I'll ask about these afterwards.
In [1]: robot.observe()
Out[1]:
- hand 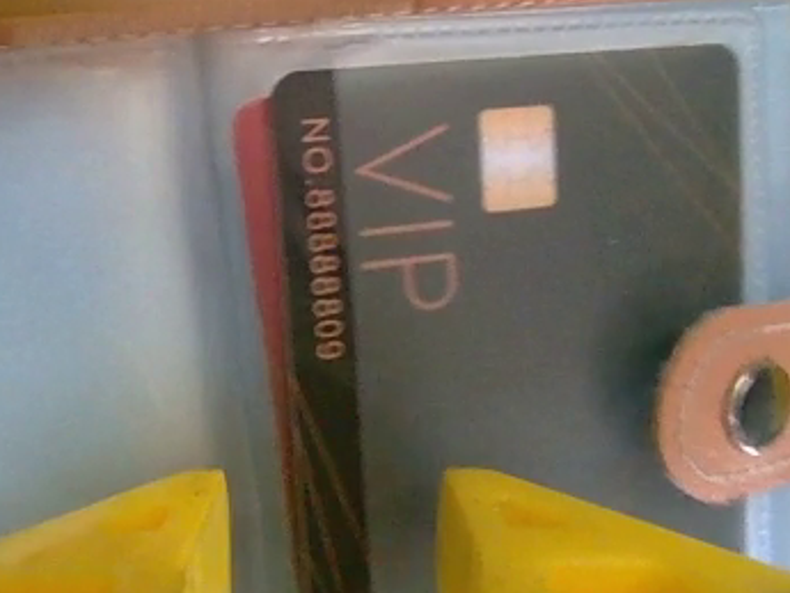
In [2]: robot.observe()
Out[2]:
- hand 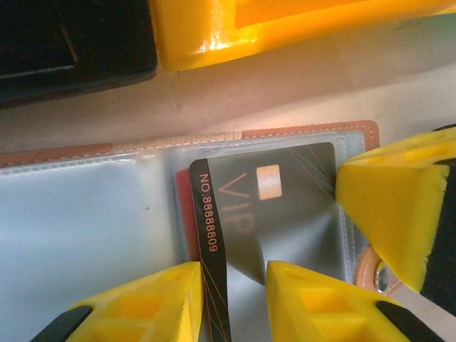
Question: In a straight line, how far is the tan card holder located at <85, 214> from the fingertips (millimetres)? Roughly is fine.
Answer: 50

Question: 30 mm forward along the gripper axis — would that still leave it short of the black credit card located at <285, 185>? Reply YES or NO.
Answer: NO

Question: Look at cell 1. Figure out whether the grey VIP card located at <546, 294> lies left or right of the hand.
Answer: right

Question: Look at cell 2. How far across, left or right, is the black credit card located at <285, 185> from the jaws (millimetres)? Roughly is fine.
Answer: right by 18

